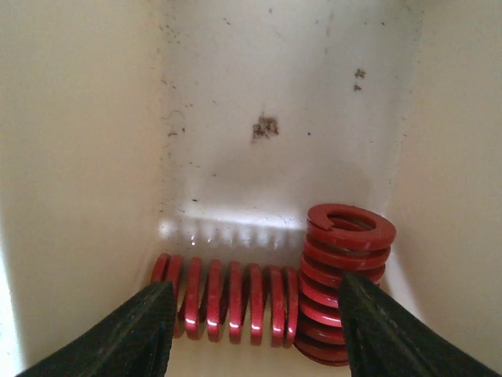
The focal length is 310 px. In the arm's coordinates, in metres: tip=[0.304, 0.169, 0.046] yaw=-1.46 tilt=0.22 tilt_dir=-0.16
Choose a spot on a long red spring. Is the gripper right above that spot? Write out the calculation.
Long red spring: pixel (227, 302)
Going straight down, the gripper lands at: (248, 247)
Error right in the picture ≈ -0.009 m
Error up in the picture ≈ -0.014 m
Picture right, in the arm's axes = (cos(yaw), sin(yaw)) = (cos(-1.46), sin(-1.46)) = (0.111, -0.994)
Picture up, in the arm's axes = (-sin(yaw), cos(yaw)) = (0.994, 0.111)
Move = error right * picture right + error up * picture up = -0.009 * (0.111, -0.994) + (-0.014) * (0.994, 0.111) = (-0.015, 0.007) m
New position = tip + move = (0.304, 0.169) + (-0.015, 0.007) = (0.289, 0.176) m
Length of the move = sqrt((-0.015)^2 + 0.007^2) = 0.017 m
Lined up (within 0.02 m)? 0.017 < 0.02, so yes
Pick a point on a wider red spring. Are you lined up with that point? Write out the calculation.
Wider red spring: pixel (323, 275)
Going straight down, the gripper lands at: (248, 247)
Error right in the picture ≈ 0.025 m
Error up in the picture ≈ -0.001 m
Picture right, in the arm's axes = (cos(yaw), sin(yaw)) = (cos(-1.46), sin(-1.46)) = (0.111, -0.994)
Picture up, in the arm's axes = (-sin(yaw), cos(yaw)) = (0.994, 0.111)
Move = error right * picture right + error up * picture up = 0.025 * (0.111, -0.994) + (-0.001) * (0.994, 0.111) = (0.002, -0.025) m
New position = tip + move = (0.304, 0.169) + (0.002, -0.025) = (0.306, 0.144) m
Length of the move = sqrt(0.002^2 + (-0.025)^2) = 0.025 m
Lined up (within 0.02 m)? 0.025 >= 0.02, so no
